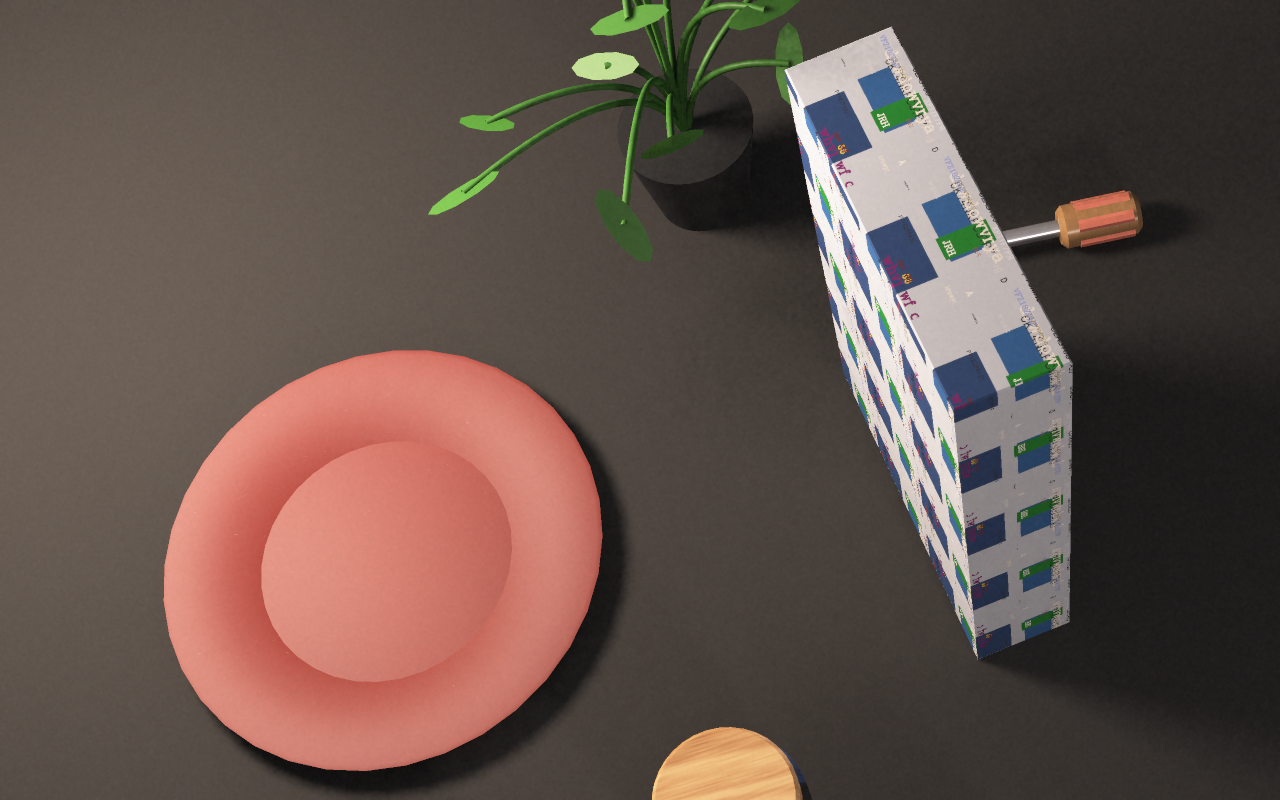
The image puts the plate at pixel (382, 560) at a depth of 122 cm.
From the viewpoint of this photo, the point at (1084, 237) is 122 cm away.
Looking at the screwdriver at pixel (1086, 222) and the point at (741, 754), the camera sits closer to the point at (741, 754).
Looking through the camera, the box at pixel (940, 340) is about 88 cm away.
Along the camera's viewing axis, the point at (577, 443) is 122 cm out.
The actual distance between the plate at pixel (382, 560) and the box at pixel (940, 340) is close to 45 cm.
